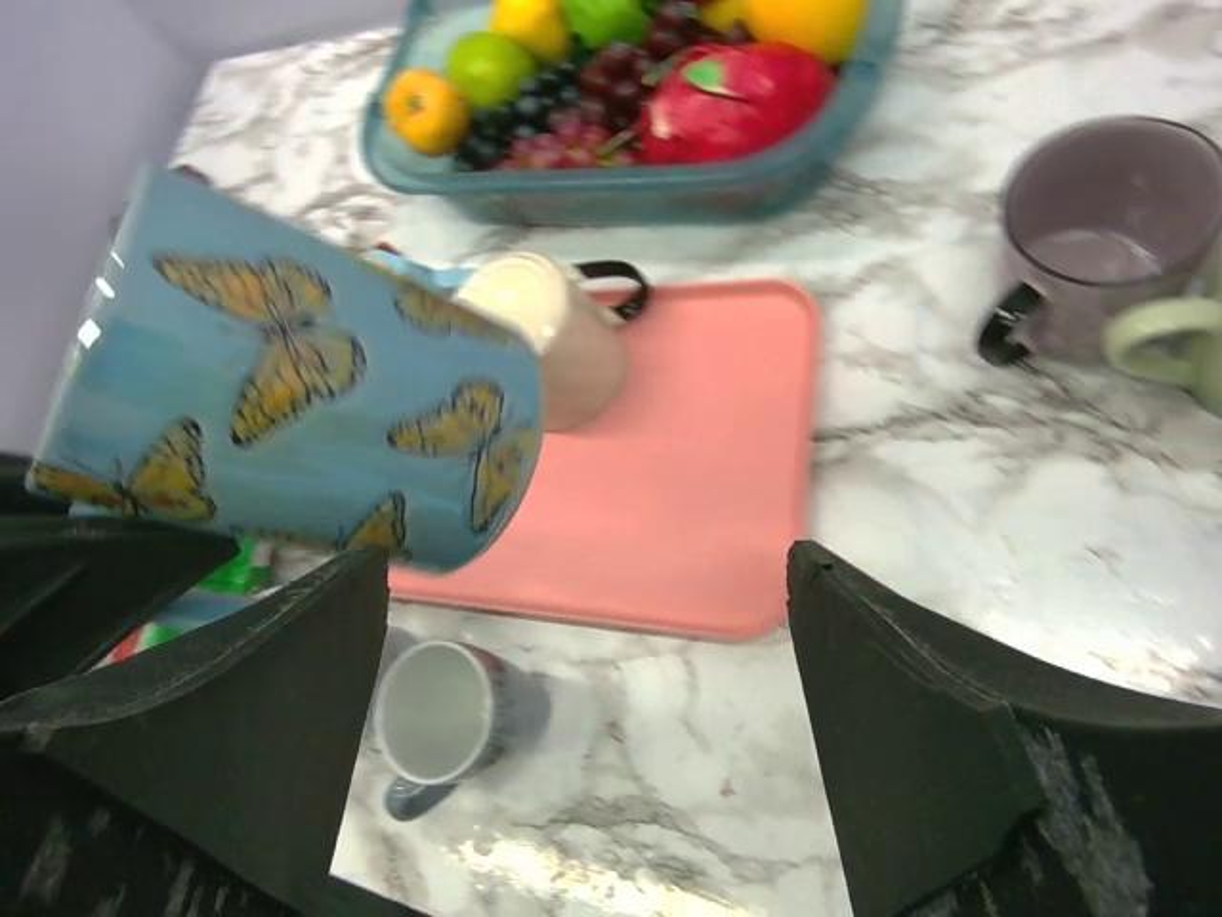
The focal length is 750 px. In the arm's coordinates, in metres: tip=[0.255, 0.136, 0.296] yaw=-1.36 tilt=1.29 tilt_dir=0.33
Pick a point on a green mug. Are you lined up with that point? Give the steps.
Green mug: at (1186, 325)
Going straight down, the gripper lands at: (803, 692)
Error right in the picture ~ 0.186 m
Error up in the picture ~ 0.131 m
Picture right, in the arm's axes = (cos(yaw), sin(yaw)) = (cos(-1.36), sin(-1.36)) = (0.209, -0.978)
Picture up, in the arm's axes = (-sin(yaw), cos(yaw)) = (0.978, 0.209)
Move = error right * picture right + error up * picture up = 0.186 * (0.209, -0.978) + 0.131 * (0.978, 0.209) = (0.167, -0.155) m
Goal = tip + move = (0.255, 0.136) + (0.167, -0.155) = (0.422, -0.019) m
Distance to move = sqrt(0.167**2 + (-0.155)**2) = 0.228 m
Lined up (within 0.02 m)? 0.228 >= 0.02, so no
